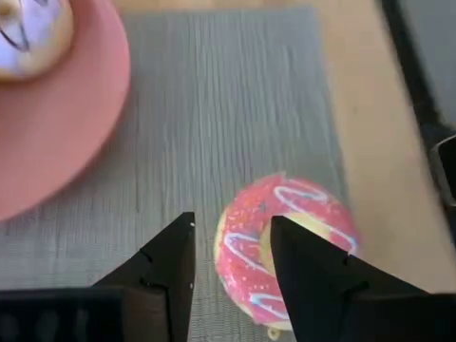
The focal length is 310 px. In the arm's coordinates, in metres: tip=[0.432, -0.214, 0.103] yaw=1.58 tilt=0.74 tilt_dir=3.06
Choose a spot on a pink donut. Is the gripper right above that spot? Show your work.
Pink donut: pixel (244, 249)
Where the gripper would land: (217, 254)
Offset right in the image ≈ 0.015 m
Offset up in the image ≈ 0.002 m
Image right, in the arm's axes = (cos(yaw), sin(yaw)) = (cos(1.58), sin(1.58)) = (-0.009, 1.000)
Image up, in the arm's axes = (-sin(yaw), cos(yaw)) = (-1.000, -0.009)
Move = offset right · image right + offset up · image up = 0.015 · (-0.009, 1.000) + 0.002 · (-1.000, -0.009) = (-0.002, 0.015) m
Goal = tip + move = (0.432, -0.214) + (-0.002, 0.015) = (0.430, -0.199) m
Length of the move = √((-0.002)² + 0.015²) = 0.015 m
Lined up (within 0.02 m)? 0.015 < 0.02, so yes
